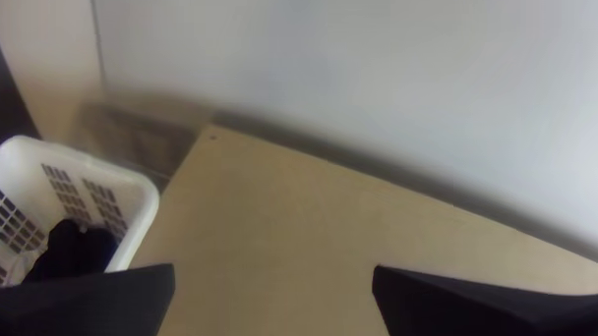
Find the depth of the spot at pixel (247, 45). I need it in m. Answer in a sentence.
The distance from the camera to the spot at pixel (247, 45) is 0.562 m.
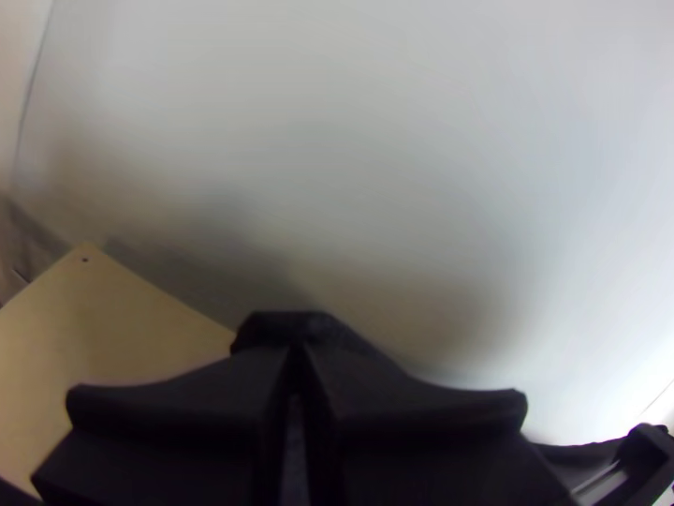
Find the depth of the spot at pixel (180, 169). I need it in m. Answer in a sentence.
The distance from the camera to the spot at pixel (180, 169) is 0.387 m.
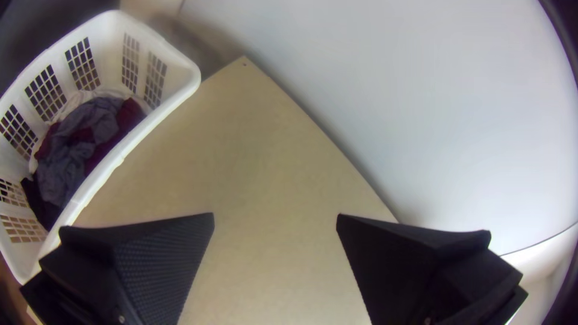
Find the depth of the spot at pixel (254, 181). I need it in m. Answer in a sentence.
The distance from the camera to the spot at pixel (254, 181) is 0.387 m.
